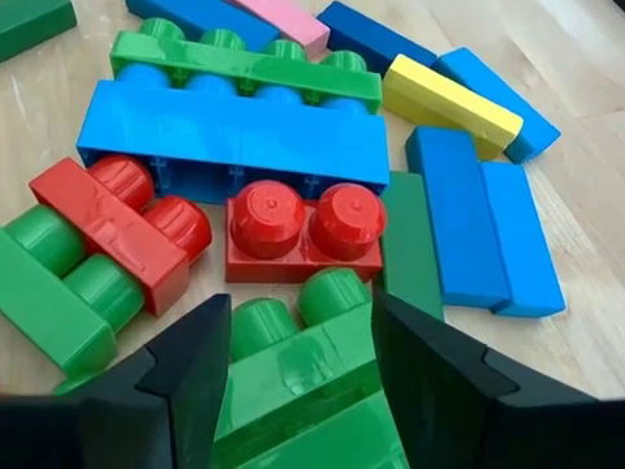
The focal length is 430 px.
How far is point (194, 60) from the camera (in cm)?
19.3
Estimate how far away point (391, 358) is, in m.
0.09
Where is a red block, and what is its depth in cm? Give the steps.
Position in the image: (294, 236)
Endpoints: (227, 231), (382, 231)
Apparent span = 382 - 227 = 155 px
Actual span ≈ 5.9 cm
Distance = focal length · actual span / apparent span = 430 · 5.9 / 155 = 16.4 cm
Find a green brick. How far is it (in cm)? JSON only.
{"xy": [410, 267], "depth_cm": 17.5}
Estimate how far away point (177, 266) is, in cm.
14.8
